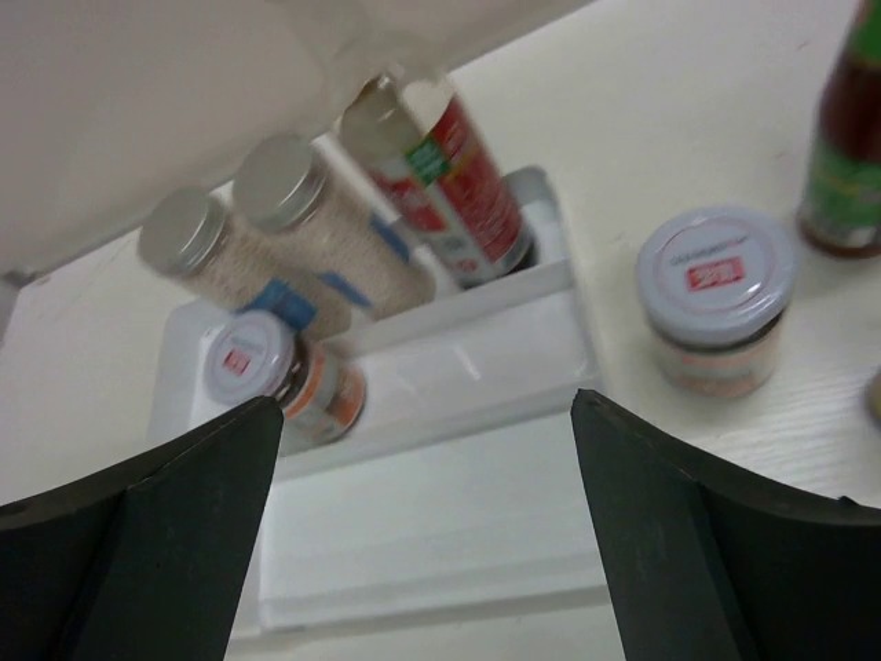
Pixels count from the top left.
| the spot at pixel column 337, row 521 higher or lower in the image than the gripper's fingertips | lower |
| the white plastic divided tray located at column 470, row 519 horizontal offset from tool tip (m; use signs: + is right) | 0.02 |
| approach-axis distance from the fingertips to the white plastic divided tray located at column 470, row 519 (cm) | 4 |
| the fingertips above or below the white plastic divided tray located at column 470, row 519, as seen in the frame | above |
